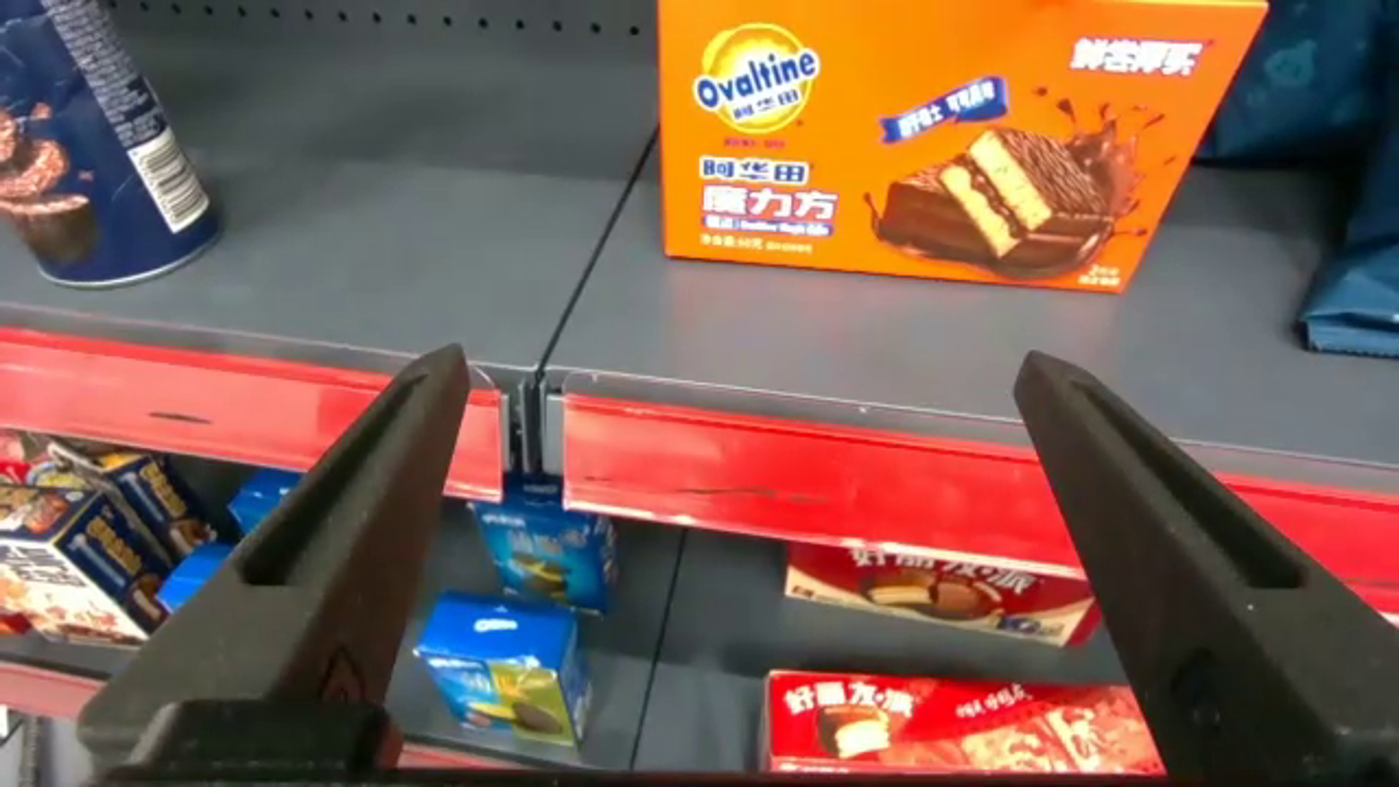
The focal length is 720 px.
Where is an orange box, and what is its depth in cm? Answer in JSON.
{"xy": [910, 138], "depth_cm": 25.1}
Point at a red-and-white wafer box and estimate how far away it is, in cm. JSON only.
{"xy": [847, 722], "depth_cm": 47.2}
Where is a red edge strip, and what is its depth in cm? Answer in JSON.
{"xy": [715, 471], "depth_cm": 24.4}
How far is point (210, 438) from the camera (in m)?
0.27
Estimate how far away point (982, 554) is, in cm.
24.4
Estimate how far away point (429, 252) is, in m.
0.30
